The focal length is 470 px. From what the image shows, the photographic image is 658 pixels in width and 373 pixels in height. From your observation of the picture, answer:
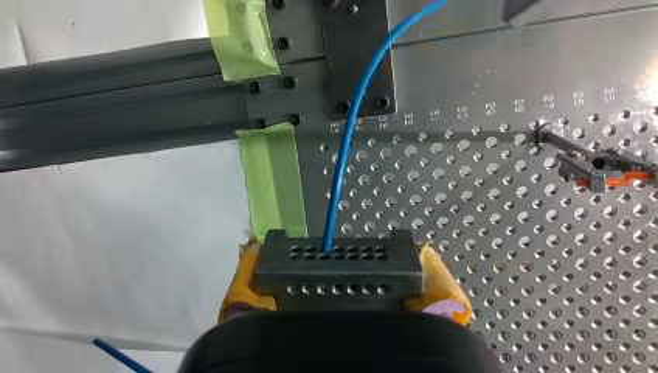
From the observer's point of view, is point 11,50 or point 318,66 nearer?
point 318,66

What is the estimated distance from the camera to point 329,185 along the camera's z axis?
0.390m

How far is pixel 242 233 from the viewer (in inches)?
16.48

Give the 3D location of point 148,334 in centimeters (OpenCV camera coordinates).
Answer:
(-18.6, 13.8, 47.8)

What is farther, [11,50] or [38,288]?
[38,288]

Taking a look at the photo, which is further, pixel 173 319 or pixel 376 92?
pixel 173 319

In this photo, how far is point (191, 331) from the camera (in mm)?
460

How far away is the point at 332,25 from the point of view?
356 mm

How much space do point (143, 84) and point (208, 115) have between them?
6.6 cm

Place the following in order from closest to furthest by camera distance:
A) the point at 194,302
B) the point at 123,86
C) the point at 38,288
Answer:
the point at 123,86
the point at 194,302
the point at 38,288

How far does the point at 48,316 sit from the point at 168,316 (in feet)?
0.498

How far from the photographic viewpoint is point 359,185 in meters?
0.384

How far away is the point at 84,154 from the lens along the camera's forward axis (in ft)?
1.452

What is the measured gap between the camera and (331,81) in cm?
36.7

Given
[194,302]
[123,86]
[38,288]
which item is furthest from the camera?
[38,288]

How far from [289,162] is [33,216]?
0.915 ft

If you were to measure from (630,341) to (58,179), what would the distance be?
1.702 ft

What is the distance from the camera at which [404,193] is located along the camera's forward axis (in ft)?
1.239

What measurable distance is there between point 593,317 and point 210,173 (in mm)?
336

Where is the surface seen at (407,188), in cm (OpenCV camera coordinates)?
(6.2, -0.9, 37.6)

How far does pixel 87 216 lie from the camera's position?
45.5cm

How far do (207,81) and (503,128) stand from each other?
0.803ft

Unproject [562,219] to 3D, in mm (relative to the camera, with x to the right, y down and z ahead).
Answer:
(176, 15, 356)
